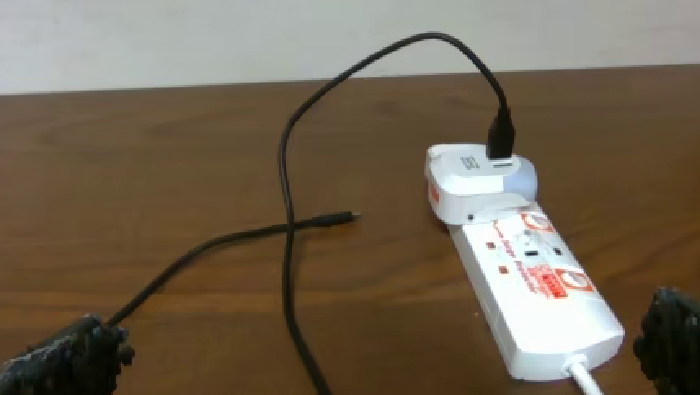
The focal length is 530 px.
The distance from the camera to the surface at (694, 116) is 21 in.
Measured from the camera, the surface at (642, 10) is 24 in away.
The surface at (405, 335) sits 12 in from the camera.
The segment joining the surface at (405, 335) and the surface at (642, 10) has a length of 20 in.
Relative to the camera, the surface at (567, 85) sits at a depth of 24 in.
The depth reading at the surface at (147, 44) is 22 in.
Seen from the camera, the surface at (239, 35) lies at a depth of 22 in.
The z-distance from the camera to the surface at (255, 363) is 12 in.
